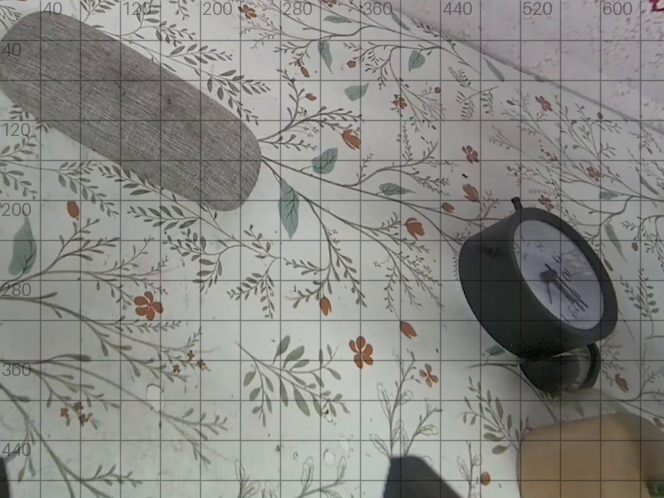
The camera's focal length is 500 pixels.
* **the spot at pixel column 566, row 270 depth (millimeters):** 362
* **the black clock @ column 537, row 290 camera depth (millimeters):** 338
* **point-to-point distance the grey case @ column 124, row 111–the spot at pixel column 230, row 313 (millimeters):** 116
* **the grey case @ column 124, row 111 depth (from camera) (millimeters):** 241
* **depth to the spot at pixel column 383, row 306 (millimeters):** 325
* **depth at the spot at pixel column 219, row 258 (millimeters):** 277
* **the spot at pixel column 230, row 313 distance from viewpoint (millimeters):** 267
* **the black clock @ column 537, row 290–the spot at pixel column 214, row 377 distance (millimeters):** 201
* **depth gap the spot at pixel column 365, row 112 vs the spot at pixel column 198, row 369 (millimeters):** 150
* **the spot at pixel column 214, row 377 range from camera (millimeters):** 248
